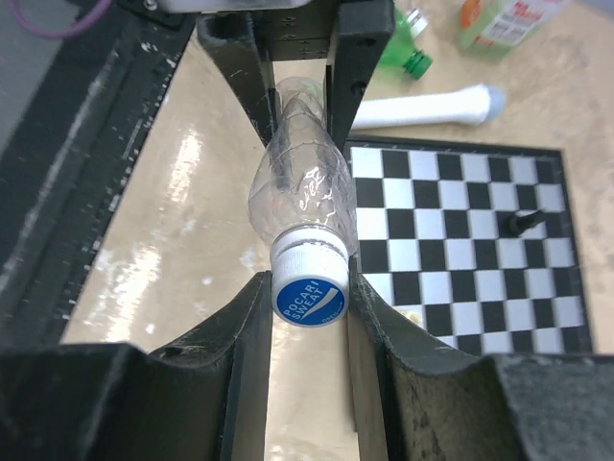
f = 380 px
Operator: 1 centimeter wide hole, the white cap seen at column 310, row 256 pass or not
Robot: no
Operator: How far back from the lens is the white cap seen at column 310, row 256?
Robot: 135 millimeters
